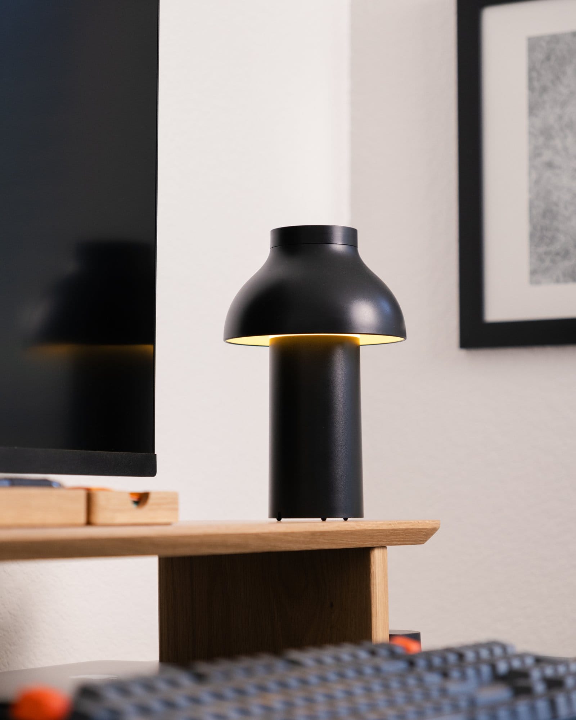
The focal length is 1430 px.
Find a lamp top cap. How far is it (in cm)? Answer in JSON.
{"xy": [314, 235], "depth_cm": 115.5}
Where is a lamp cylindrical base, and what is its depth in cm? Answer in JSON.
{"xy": [315, 427], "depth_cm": 110.1}
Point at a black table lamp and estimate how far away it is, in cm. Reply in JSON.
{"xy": [314, 361], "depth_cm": 111.0}
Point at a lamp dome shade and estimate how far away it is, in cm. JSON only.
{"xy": [314, 291], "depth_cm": 110.3}
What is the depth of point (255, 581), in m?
1.087
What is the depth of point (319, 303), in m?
1.095
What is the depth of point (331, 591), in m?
1.042
